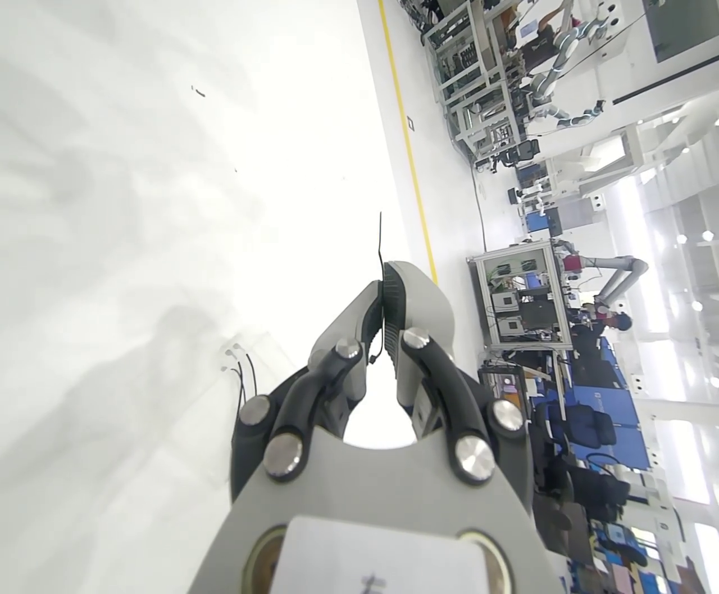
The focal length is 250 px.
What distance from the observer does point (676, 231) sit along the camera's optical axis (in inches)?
162.88

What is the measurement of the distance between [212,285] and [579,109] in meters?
5.922

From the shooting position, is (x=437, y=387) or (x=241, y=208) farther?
(x=241, y=208)

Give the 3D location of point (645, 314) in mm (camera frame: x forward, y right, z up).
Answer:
(4176, 4410, -617)

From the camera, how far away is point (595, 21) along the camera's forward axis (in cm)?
261.9

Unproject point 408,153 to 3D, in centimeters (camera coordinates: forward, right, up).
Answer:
(235.0, 25.4, 116.5)

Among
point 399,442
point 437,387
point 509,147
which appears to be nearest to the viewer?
point 437,387

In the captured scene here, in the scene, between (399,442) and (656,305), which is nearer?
(399,442)

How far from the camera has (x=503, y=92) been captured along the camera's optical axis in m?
3.193

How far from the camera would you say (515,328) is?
3.108 meters

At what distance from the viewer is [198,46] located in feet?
0.869

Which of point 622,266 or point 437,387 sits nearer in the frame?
point 437,387

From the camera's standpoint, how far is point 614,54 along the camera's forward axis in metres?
3.913

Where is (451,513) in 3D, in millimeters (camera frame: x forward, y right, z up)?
(50, 14, -47)

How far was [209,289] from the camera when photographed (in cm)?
23.5

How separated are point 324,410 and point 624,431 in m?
4.789

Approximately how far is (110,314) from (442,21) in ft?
14.819

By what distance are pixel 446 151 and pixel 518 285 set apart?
1.990 metres

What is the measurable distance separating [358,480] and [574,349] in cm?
359.9

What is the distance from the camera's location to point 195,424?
20.9cm

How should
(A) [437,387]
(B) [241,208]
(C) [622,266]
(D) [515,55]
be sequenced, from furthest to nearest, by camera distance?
(D) [515,55] > (C) [622,266] > (B) [241,208] > (A) [437,387]

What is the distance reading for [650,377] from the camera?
4.026 meters

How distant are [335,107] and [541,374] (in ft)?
10.728
